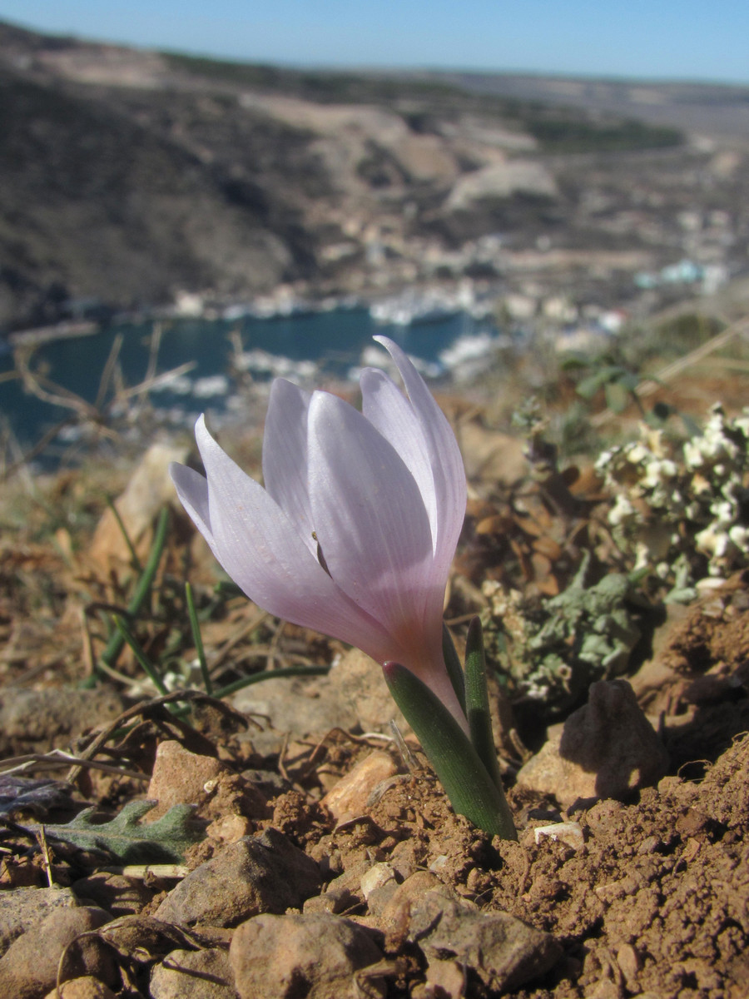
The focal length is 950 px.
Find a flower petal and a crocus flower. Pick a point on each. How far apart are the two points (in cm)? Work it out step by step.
Flower petal: at (369, 515), depth: about 9.1 cm
Crocus flower: at (344, 516), depth: about 9.0 cm
Gap across the image: about 0.2 cm
Depth gap = 9.1 - 9.0 = 0.1 cm
Total distance = sqrt(gap across the image^2 + depth gap^2) = sqrt(0.2^2 + 0.1^2) = 0.2 cm
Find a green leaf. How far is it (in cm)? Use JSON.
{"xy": [479, 701], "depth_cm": 10.0}
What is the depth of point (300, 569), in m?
0.090
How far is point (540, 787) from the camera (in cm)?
11.6
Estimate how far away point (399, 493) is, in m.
0.091
